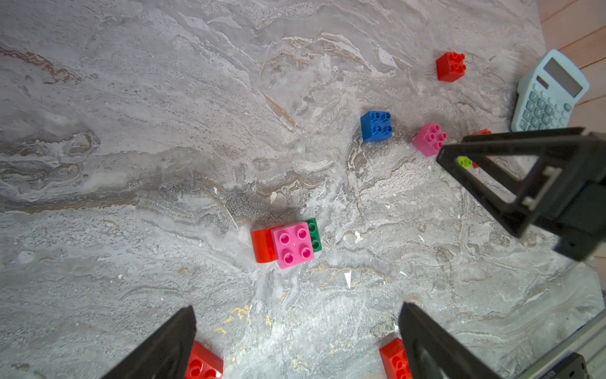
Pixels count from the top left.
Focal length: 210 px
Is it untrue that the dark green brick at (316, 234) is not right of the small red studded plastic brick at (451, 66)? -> no
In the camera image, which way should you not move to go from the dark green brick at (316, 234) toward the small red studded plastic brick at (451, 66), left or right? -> left
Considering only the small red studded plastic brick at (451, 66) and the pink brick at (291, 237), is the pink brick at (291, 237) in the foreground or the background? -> the foreground
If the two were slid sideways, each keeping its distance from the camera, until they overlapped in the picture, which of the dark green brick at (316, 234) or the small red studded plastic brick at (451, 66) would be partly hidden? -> the small red studded plastic brick
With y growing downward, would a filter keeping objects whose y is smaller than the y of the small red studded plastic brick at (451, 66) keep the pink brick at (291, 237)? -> no
